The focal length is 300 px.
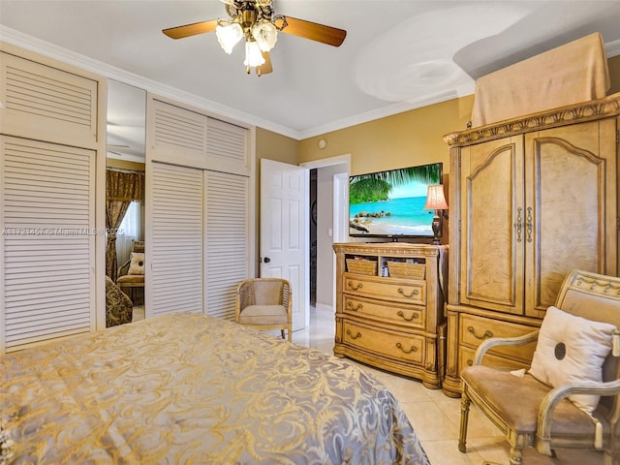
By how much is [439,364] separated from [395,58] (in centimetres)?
253

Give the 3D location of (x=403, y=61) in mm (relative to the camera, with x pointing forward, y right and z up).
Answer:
(2410, 752, 1375)

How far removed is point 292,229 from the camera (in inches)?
158

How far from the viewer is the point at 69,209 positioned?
7.79ft

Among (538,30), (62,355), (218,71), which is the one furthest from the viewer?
(218,71)

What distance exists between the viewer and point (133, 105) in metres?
2.73

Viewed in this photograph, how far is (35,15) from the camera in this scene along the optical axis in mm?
1941

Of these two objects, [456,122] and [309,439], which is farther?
[456,122]

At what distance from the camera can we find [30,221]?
2.21 meters

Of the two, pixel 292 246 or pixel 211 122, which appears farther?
pixel 292 246

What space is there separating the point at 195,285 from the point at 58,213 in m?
1.31

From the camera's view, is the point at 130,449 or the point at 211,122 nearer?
the point at 130,449

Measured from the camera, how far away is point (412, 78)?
2.68 meters

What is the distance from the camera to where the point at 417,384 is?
8.57 feet

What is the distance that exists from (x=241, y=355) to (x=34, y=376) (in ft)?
2.65

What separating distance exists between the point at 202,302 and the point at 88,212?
1.36m

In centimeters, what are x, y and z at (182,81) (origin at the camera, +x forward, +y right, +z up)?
(280, -119, 141)

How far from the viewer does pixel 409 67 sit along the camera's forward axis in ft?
8.18

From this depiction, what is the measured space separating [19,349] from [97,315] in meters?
0.49

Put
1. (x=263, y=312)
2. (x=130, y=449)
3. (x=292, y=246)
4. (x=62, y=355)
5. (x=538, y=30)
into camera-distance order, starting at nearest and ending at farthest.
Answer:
(x=130, y=449)
(x=62, y=355)
(x=538, y=30)
(x=263, y=312)
(x=292, y=246)

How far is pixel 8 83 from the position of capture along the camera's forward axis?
2119 mm

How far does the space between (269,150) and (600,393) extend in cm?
362

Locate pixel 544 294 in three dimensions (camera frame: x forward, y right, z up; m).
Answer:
(1.97, 1.54, -0.40)
